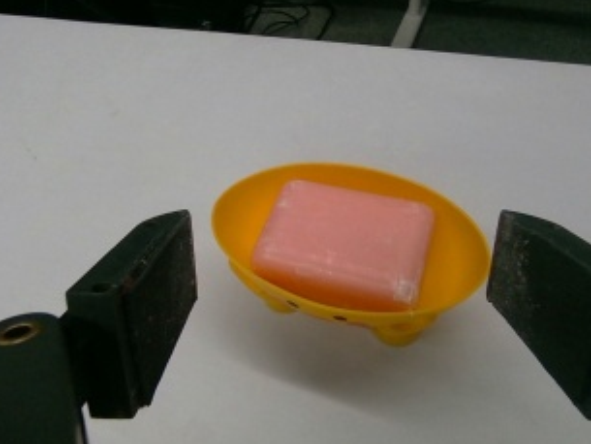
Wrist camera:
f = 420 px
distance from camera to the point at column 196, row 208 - 28.4 cm
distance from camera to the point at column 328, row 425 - 19.6 cm
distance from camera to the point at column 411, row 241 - 18.2 cm
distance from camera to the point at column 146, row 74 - 38.5 cm
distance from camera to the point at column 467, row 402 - 19.3 cm
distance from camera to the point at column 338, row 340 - 21.8 cm
